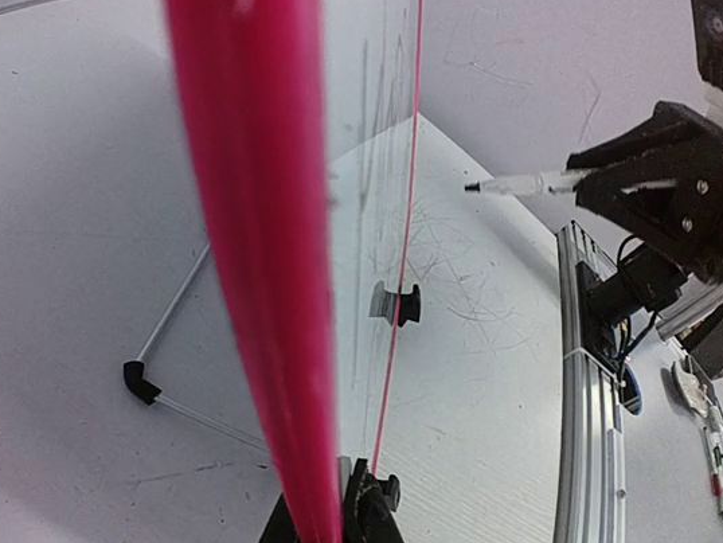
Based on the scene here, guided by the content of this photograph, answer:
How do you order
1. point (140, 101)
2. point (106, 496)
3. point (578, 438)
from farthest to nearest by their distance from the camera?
1. point (578, 438)
2. point (140, 101)
3. point (106, 496)

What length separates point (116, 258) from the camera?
258mm

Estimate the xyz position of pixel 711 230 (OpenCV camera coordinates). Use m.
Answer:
(0.174, -0.019, 0.181)

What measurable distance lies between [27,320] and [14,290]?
0.067 feet

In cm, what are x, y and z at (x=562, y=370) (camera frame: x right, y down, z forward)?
(23.3, 11.4, 48.8)

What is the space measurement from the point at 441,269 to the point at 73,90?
38.0 centimetres

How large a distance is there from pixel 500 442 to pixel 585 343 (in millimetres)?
232

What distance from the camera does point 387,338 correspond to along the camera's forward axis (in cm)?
35.5

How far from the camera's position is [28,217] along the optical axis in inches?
9.18

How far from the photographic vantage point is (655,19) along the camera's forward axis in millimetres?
503

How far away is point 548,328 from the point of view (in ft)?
1.699

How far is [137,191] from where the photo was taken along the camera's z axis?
0.972ft

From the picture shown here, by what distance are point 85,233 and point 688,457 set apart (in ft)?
2.730

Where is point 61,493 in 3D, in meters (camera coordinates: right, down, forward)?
(-0.141, 0.108, 0.168)

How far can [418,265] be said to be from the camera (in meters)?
0.436

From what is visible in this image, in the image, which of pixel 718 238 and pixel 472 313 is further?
pixel 472 313

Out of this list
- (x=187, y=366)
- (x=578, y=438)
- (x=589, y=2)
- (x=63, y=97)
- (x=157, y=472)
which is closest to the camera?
(x=157, y=472)

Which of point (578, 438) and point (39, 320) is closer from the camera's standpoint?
point (39, 320)

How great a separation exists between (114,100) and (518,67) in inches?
21.93

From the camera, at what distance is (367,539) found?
2.75 inches

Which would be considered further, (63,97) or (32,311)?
(63,97)

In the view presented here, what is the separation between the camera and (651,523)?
41.1 centimetres

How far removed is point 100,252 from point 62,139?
10.7cm
